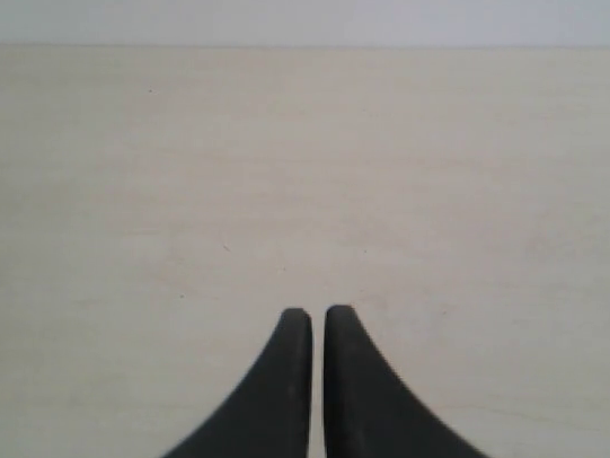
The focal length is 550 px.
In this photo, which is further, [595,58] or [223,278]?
[595,58]

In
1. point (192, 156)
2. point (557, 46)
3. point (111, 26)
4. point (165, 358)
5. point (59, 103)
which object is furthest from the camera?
point (111, 26)

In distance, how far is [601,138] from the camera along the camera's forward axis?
469 mm

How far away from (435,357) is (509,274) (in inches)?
3.29

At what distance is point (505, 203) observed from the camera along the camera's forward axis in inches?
16.07

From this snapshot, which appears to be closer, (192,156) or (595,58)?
(192,156)

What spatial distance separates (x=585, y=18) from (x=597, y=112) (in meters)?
0.153

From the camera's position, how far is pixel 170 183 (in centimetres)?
45.1

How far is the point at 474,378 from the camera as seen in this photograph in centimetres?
29.8

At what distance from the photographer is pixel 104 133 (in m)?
0.515

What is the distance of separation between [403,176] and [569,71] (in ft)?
0.865

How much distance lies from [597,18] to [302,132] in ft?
1.175

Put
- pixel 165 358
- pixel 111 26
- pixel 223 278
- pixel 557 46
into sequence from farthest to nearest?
pixel 111 26 > pixel 557 46 > pixel 223 278 > pixel 165 358

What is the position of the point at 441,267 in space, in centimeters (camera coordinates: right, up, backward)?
(8.9, -2.5, -36.1)

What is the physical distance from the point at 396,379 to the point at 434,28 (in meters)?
0.598

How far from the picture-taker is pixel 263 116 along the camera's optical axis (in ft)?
1.731

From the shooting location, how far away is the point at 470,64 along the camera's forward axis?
0.592 metres

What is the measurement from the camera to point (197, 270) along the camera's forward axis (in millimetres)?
372

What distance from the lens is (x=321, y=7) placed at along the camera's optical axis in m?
0.616

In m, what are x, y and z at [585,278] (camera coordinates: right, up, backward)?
(0.176, -0.031, -0.348)

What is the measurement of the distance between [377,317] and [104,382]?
0.156 meters

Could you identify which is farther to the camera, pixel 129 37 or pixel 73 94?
pixel 129 37

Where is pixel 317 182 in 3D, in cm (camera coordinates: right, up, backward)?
(1.0, 3.7, -44.1)
